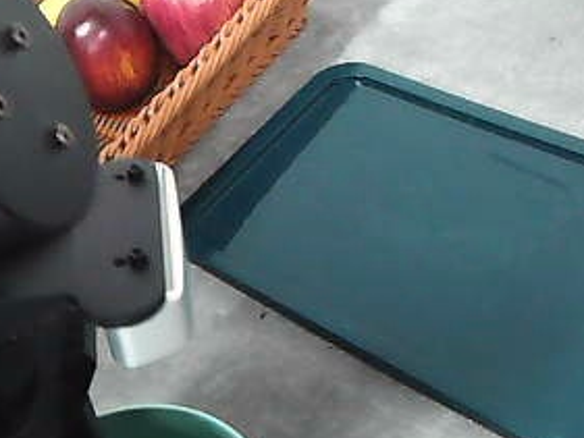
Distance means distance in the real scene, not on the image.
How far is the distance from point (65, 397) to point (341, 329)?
0.567 ft

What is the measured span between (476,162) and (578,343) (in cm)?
12.2

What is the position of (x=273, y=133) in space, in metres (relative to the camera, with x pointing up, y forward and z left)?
(0.048, 0.537, 0.011)

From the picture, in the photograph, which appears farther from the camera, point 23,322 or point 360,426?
point 360,426

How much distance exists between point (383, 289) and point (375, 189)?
6.7cm

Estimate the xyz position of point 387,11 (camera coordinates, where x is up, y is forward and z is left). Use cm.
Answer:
(12.8, 60.1, -5.9)

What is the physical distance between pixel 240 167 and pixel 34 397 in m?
0.263

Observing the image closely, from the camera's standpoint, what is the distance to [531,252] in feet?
1.471

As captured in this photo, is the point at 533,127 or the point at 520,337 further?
the point at 533,127

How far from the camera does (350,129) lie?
53.0cm

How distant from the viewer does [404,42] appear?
0.578 metres

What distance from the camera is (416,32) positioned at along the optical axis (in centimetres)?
58.2

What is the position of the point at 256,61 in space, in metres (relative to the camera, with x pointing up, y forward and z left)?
(0.093, 0.566, 0.021)

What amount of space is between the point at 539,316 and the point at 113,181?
22.9cm

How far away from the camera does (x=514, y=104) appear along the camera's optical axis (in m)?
0.523

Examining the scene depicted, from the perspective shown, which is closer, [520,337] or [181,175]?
[520,337]

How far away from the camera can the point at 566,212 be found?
460 mm

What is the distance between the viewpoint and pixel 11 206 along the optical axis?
20.8 centimetres

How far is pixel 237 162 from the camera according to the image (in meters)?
0.526

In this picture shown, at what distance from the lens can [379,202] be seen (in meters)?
0.490

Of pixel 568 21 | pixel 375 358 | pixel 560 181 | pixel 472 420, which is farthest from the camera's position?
pixel 568 21

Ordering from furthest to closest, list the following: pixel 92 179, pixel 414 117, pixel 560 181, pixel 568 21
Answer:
pixel 568 21
pixel 414 117
pixel 560 181
pixel 92 179

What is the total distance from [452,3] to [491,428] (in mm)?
298
